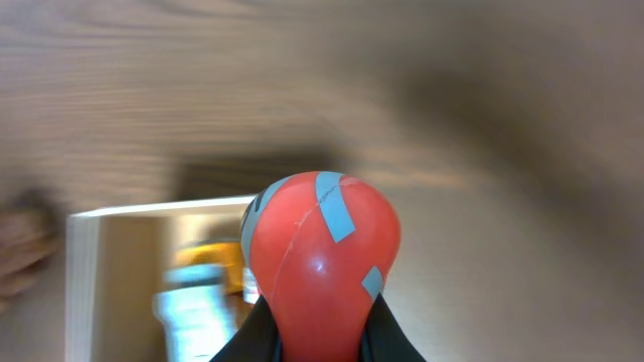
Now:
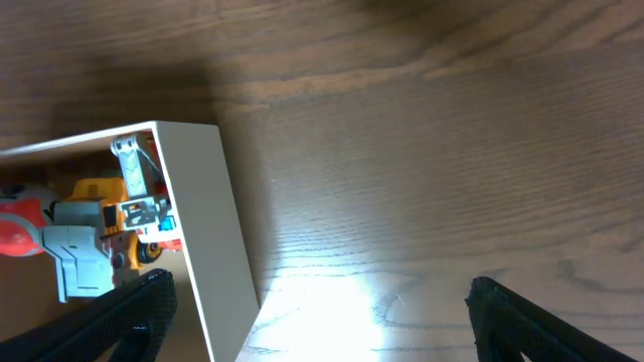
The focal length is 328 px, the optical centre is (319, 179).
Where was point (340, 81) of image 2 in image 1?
[447, 180]
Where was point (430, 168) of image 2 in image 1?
[531, 274]
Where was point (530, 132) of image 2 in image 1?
[639, 252]
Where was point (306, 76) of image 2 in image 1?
[415, 172]
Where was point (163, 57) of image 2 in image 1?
[288, 139]
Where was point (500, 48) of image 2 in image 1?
[602, 170]
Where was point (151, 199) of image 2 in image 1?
hidden
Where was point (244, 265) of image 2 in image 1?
hidden
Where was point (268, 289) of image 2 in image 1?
out of view
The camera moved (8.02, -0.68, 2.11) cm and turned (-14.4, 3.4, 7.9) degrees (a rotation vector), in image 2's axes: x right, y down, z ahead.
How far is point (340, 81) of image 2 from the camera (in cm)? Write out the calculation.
In image 1: (447, 180)
Lens distortion: small
With the camera's turn undone = (447, 180) rotated by (14.4, -3.4, -7.9) degrees = (423, 80)
Disparity in x = 423 − 340 = 83 px
Pixels from centre = 423 − 319 = 104 px
Depth = (focal length × move right − pixels from centre × move ahead) / disparity = (328 × 8.02 − 104 × 2.11) / 83 = (2630.56 − 219.44) / 83 = 2411.12 / 83 = 29.0 cm
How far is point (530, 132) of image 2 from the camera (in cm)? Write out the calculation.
In image 1: (639, 252)
Lens distortion: small
With the camera's turn undone = (639, 252) rotated by (14.4, -3.4, -7.9) degrees = (602, 127)
Disparity in x = 602 − 530 = 72 px
Pixels from centre = 602 − 319 = 283 px
Depth = (focal length × move right − pixels from centre × move ahead) / disparity = (328 × 8.02 − 283 × 2.11) / 72 = (2630.56 − 597.13) / 72 = 2033.43 / 72 = 28.2 cm
